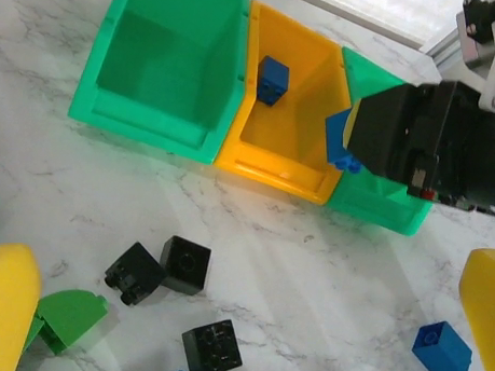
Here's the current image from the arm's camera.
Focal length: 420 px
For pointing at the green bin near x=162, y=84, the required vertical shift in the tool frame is down.
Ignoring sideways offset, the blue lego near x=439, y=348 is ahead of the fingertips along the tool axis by 17 centimetres.
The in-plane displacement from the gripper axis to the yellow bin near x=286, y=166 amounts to 3 centimetres to the right and 14 centimetres down.
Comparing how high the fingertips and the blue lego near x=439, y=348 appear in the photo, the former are higher.
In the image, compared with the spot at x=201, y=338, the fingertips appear higher.
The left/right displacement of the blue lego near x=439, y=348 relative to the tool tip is 17 centimetres to the right.
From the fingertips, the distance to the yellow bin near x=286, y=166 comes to 29 centimetres.
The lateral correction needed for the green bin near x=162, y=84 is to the left.
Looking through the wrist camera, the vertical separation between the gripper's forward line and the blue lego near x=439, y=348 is 29 centimetres down.
